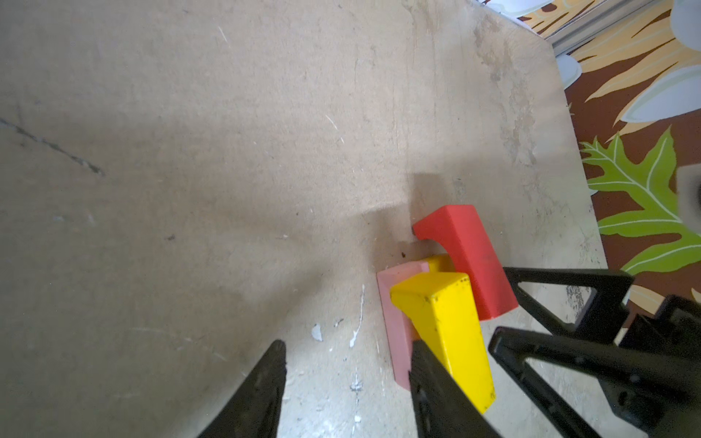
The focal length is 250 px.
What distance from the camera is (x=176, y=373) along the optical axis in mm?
91

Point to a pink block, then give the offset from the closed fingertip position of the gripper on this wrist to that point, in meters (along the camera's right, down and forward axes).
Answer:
(394, 322), offset (0.026, 0.004, 0.042)

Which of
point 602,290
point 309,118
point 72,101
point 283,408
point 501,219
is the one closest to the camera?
point 72,101

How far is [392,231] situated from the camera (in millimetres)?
156

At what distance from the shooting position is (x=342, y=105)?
0.149 meters

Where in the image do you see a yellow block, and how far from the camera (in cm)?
(447, 333), 10.6 cm

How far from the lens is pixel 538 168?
29.2 cm

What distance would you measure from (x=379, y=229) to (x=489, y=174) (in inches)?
5.70

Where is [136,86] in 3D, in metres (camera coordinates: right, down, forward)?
(-0.084, -0.048, 0.096)

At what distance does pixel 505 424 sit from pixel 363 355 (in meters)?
0.150

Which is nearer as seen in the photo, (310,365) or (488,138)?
(310,365)

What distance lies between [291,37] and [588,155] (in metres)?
0.553

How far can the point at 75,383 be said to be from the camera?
0.254 feet

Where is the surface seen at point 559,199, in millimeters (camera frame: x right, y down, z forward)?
(269, -21, 314)

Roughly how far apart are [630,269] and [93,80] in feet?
2.205

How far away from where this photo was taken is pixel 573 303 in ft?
0.954

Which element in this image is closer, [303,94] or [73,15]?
[73,15]

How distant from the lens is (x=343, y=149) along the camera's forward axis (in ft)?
0.476

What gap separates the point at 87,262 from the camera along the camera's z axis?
0.082 meters
